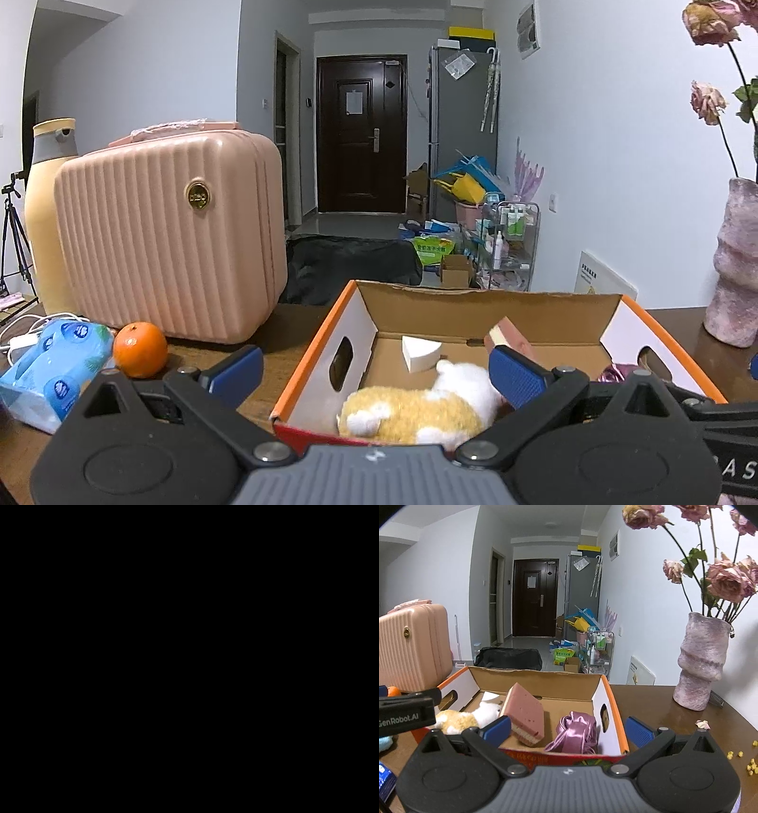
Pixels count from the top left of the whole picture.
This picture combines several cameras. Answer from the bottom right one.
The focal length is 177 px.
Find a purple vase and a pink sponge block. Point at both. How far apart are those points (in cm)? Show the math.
Purple vase: pixel (701, 661), depth ≈ 32.0 cm
Pink sponge block: pixel (526, 713), depth ≈ 26.1 cm
Offset across the image ≈ 37.9 cm
Depth offset = 32.0 - 26.1 = 5.9 cm
Straight-line distance = √(offset across the image² + depth offset²) = √(37.9² + 5.9²) = 38.4 cm
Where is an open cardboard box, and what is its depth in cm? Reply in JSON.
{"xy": [535, 681], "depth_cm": 38.5}
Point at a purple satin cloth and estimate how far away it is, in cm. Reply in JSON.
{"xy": [575, 732], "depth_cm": 20.2}
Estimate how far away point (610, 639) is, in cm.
183.4
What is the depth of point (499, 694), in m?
0.399
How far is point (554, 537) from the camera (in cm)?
329.6
